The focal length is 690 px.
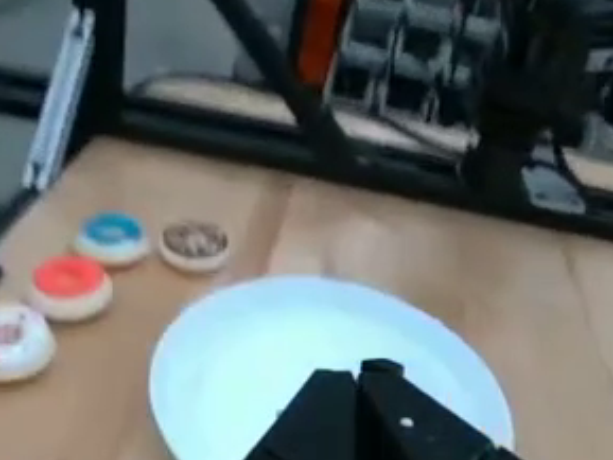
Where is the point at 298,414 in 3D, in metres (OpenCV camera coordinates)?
(-0.001, 0.022, 0.082)

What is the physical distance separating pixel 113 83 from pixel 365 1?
179.9cm

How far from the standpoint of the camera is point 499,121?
57.9 cm

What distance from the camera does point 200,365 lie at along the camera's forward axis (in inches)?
14.50

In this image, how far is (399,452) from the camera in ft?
0.238

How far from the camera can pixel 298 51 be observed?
8.117 feet

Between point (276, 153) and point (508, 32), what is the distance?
21.1 cm

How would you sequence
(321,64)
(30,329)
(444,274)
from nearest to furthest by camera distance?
(30,329) → (444,274) → (321,64)

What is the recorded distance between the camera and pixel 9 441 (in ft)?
1.041

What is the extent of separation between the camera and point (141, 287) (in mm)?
438

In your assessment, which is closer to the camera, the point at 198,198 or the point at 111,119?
the point at 198,198

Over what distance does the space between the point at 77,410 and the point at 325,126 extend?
0.347m

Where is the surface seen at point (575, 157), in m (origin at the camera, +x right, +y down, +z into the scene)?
(0.281, -0.074, 0.732)

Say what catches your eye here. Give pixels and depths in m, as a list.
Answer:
- white plate (261, 355): 0.387 m

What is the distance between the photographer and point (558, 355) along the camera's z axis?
458 mm

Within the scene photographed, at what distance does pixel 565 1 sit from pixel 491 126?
0.420ft

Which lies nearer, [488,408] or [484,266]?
[488,408]

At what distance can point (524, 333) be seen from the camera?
47.2 centimetres
